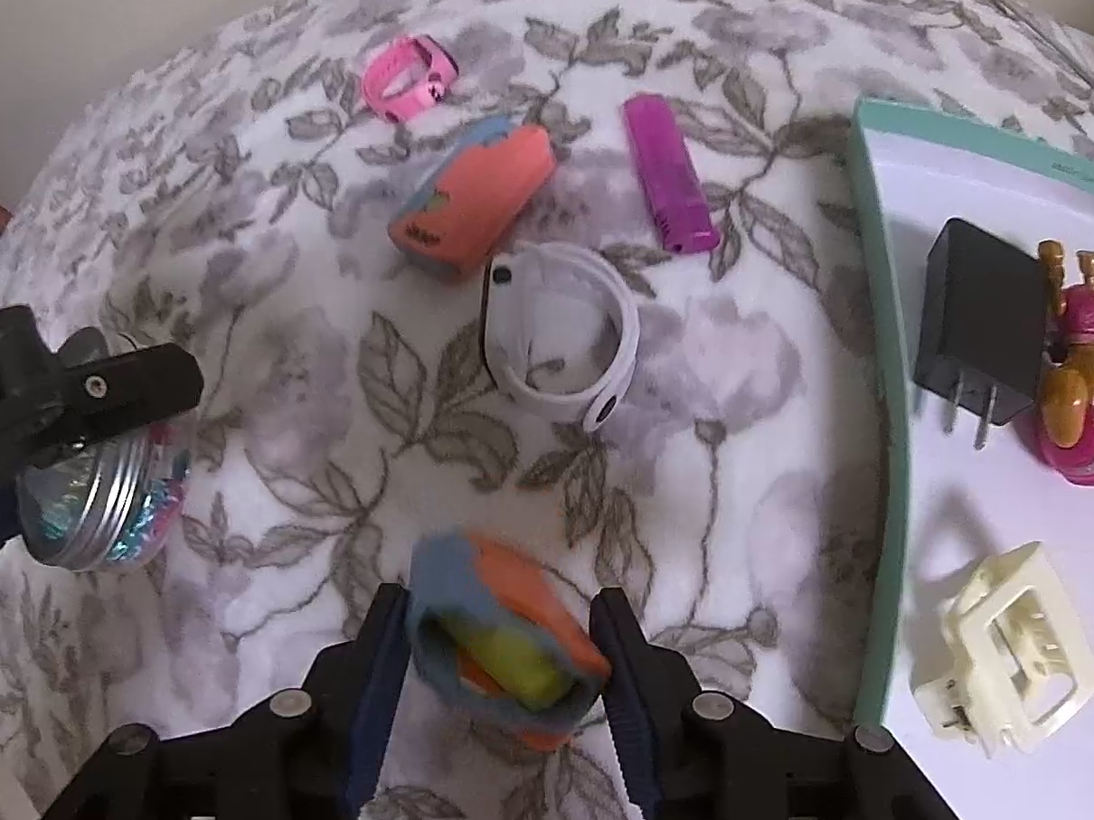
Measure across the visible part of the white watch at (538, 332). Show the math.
Physical size ≈ 4.6 cm
Opposite edges: (482, 323), (638, 348)
Size in the image = √((638 - 482)² + (348 - 323)²) = 158 px
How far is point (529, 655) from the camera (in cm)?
9.8
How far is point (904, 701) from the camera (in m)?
0.117
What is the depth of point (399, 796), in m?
0.159
